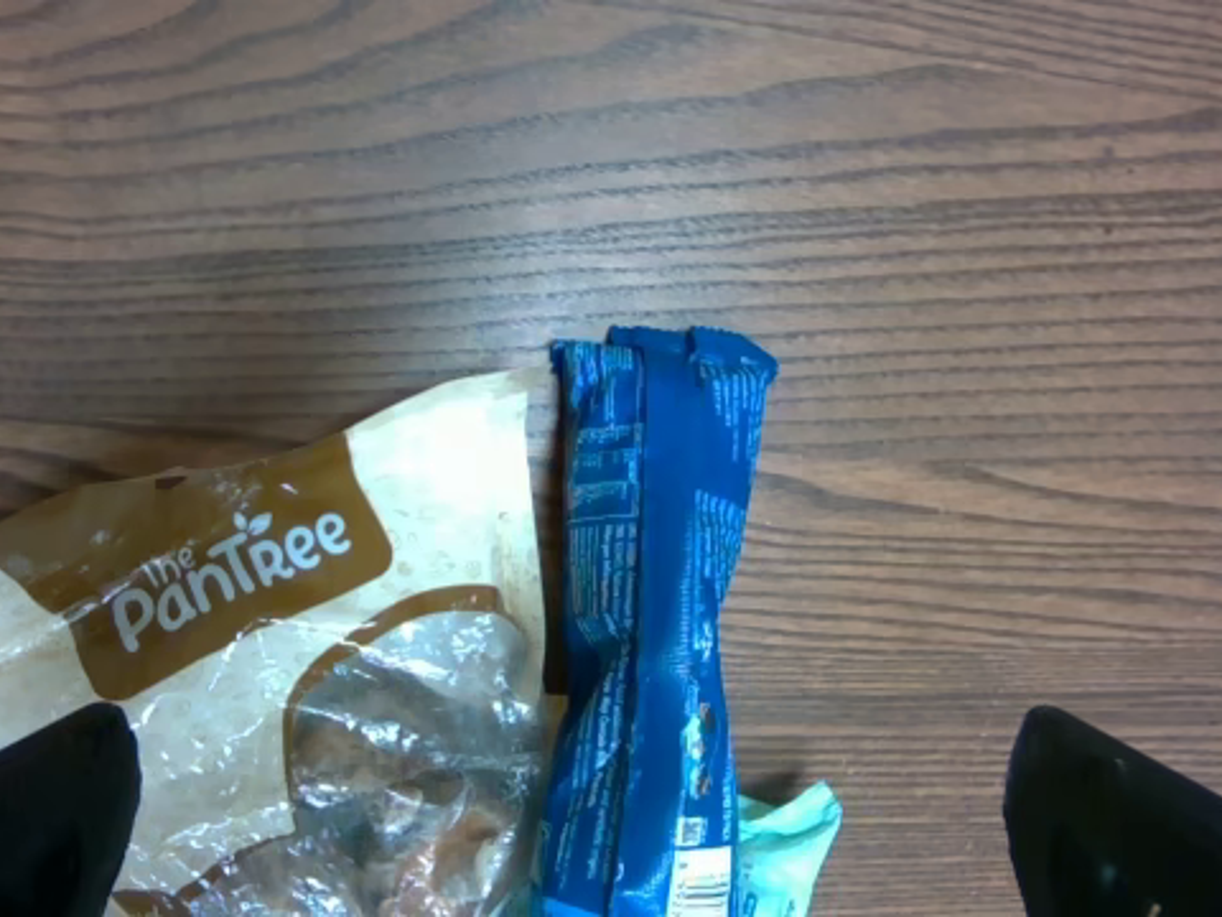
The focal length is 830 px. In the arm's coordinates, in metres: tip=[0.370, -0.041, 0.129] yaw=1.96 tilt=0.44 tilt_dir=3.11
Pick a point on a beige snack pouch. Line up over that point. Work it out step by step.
Beige snack pouch: at (283, 599)
Where the gripper would land: (472, 575)
Gap right in the picture ≈ -0.043 m
Gap up in the picture ≈ -0.003 m
Picture right, in the arm's axes = (cos(yaw), sin(yaw)) = (cos(1.96), sin(1.96)) = (-0.379, 0.925)
Picture up, in the arm's axes = (-sin(yaw), cos(yaw)) = (-0.925, -0.379)
Move = gap right × picture right + gap up × picture up = -0.043 × (-0.379, 0.925) + (-0.003) × (-0.925, -0.379) = (0.019, -0.039) m
Goal = tip + move = (0.370, -0.041) + (0.019, -0.039) = (0.389, -0.080) m
Distance to move = √(0.019² + (-0.039)²) = 0.043 m
Already lined up (within 0.02 m)? 0.043 ≥ 0.02, so no
